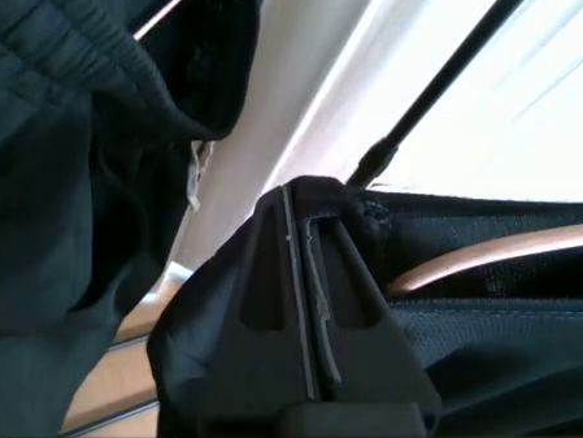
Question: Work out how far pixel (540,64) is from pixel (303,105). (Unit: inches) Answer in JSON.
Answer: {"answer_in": 19.3}

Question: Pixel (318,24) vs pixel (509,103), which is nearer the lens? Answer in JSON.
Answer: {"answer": "pixel (318,24)"}

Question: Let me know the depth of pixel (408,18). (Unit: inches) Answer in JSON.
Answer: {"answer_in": 25.6}

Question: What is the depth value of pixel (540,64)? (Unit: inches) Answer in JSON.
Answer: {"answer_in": 33.2}

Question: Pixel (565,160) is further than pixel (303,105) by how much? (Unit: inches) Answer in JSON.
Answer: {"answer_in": 25.0}

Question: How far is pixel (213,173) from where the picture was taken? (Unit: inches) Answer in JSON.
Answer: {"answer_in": 33.7}

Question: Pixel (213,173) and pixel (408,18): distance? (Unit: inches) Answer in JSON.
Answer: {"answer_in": 17.7}

